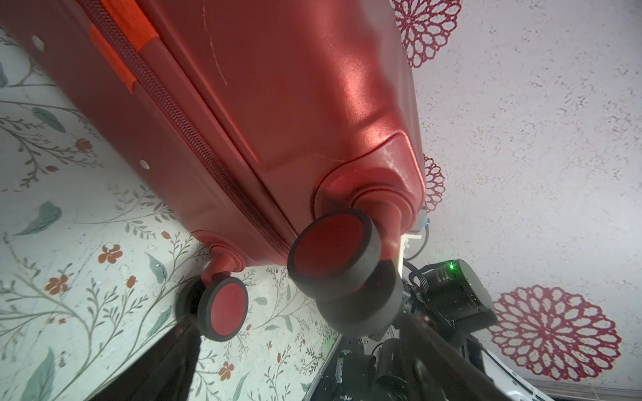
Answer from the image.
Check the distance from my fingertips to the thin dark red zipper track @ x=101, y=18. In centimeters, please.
~18.6 cm
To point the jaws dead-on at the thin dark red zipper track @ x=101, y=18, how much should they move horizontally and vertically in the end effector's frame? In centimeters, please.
11.3 cm left and 11.6 cm up
